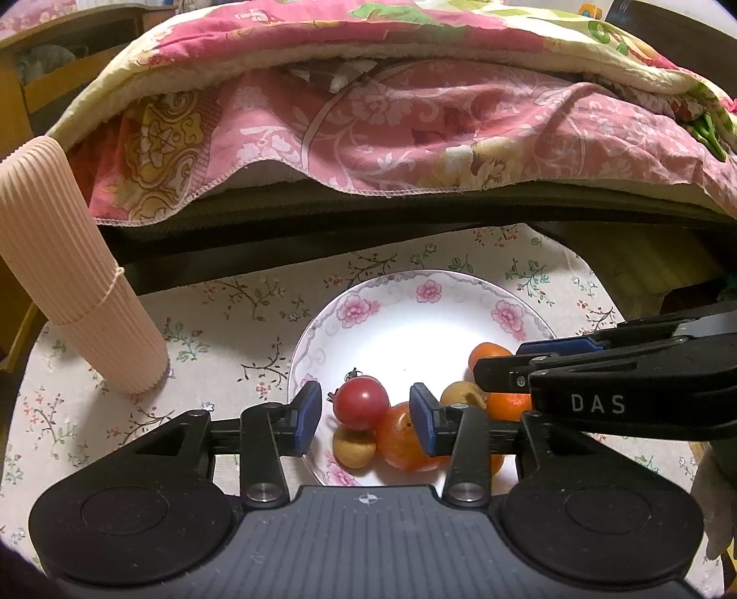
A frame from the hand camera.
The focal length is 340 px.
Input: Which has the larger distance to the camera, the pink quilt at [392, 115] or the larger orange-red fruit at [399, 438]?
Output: The pink quilt is farther.
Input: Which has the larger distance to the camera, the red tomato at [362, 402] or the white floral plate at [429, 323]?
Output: The white floral plate is farther.
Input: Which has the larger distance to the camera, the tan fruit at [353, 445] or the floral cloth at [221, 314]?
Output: The floral cloth is farther.
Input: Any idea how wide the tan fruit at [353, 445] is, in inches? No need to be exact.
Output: Maybe 1 in.
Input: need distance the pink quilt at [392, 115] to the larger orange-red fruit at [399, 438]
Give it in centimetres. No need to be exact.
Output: Estimated: 20 cm.
